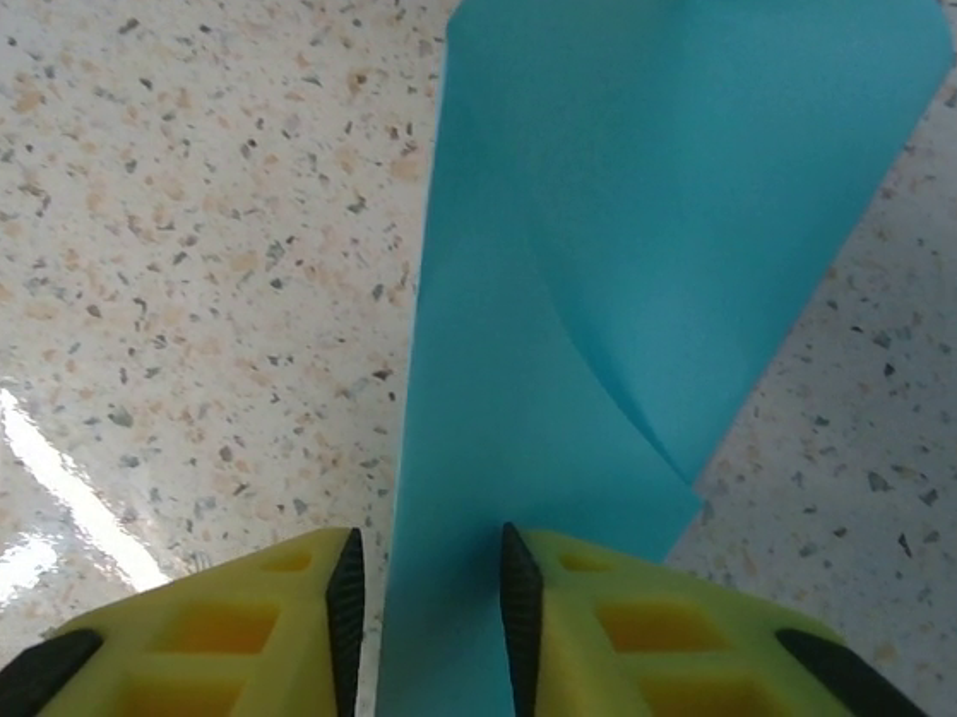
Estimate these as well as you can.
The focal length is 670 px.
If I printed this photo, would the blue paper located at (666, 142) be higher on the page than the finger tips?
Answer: yes
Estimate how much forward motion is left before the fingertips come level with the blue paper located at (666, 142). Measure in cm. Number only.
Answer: 6.0
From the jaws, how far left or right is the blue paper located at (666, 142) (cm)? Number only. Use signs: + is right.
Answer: +4.4
